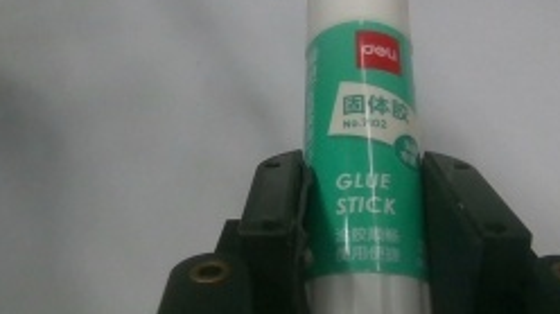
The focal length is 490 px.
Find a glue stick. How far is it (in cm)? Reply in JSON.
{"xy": [364, 272], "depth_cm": 7.2}
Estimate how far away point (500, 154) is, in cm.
17.9
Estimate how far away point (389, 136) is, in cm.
8.2
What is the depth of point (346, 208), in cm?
7.6
